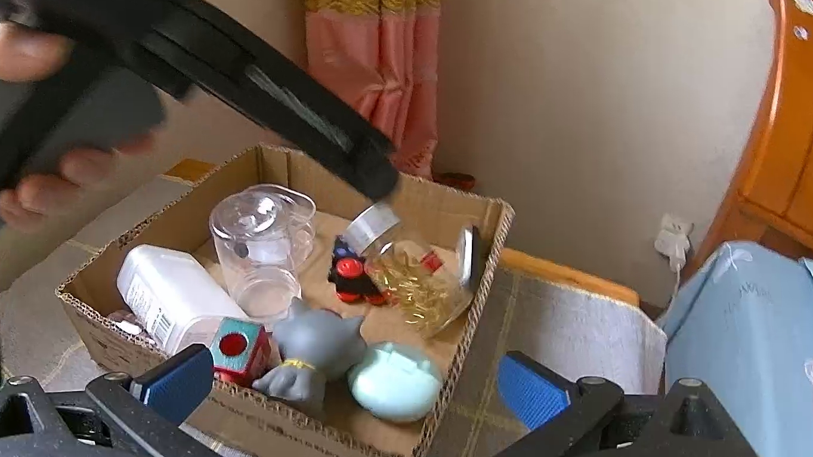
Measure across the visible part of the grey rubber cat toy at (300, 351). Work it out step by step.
True size ~ 4.9 cm
Opposite edges: (275, 342), (348, 370)
Size in pixels = sqrt((348 - 275)**2 + (370 - 342)**2) = 78 px
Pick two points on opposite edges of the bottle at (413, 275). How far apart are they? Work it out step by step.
True size ~ 9.7 cm
Opposite edges: (362, 213), (451, 321)
Size in pixels = sqrt((451 - 362)**2 + (321 - 213)**2) = 140 px
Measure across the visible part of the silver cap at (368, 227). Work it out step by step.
True size ~ 3.9 cm
Opposite edges: (347, 244), (391, 209)
Size in pixels = sqrt((391 - 347)**2 + (244 - 209)**2) = 56 px
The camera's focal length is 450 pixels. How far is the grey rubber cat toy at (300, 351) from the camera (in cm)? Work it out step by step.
Distance from the camera = focal length * true size / size in pixels = 450 * 4.9 / 78 = 28.3 cm
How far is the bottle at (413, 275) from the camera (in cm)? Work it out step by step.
Distance from the camera = focal length * true size / size in pixels = 450 * 9.7 / 140 = 31.2 cm
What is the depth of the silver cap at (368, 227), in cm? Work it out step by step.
Distance from the camera = focal length * true size / size in pixels = 450 * 3.9 / 56 = 31.3 cm
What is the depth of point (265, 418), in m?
0.21
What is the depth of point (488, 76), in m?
0.96
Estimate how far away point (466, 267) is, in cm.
33.9
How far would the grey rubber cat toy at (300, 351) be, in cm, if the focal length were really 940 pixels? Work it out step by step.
Distance from the camera = focal length * true size / size in pixels = 940 * 4.9 / 78 = 59.1 cm
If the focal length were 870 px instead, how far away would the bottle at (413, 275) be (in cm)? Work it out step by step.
Distance from the camera = focal length * true size / size in pixels = 870 * 9.7 / 140 = 60.3 cm
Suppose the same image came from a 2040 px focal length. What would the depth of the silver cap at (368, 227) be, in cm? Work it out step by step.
Distance from the camera = focal length * true size / size in pixels = 2040 * 3.9 / 56 = 142.1 cm
